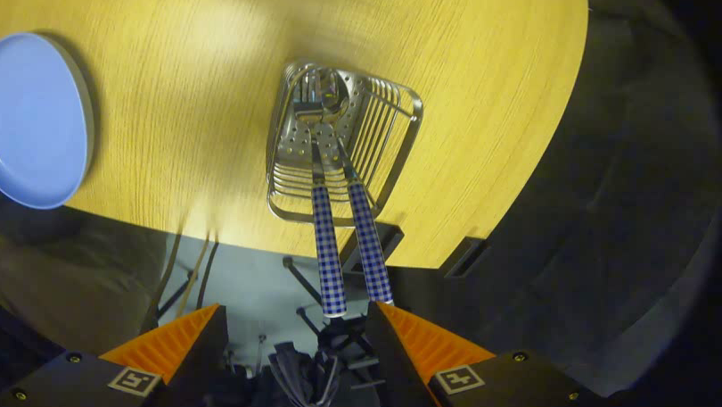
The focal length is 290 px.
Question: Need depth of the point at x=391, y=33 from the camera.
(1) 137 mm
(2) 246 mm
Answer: 2

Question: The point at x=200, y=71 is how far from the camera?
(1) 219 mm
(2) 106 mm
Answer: 1

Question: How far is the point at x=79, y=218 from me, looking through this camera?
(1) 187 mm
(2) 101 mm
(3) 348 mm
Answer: 3

